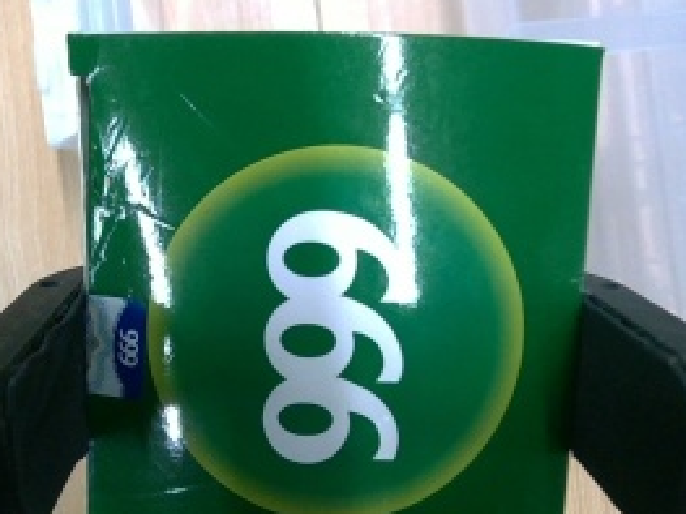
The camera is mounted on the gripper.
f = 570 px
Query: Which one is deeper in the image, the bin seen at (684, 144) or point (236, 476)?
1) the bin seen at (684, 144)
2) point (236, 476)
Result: 1) the bin seen at (684, 144)
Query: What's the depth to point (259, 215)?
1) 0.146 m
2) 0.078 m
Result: 2) 0.078 m
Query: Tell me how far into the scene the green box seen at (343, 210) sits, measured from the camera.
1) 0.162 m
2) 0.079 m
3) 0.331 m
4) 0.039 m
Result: 2) 0.079 m
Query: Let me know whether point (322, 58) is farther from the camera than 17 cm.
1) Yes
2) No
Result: 2) No
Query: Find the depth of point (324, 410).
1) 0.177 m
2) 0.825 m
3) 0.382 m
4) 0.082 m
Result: 4) 0.082 m
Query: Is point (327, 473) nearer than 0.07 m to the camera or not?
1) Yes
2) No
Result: 2) No
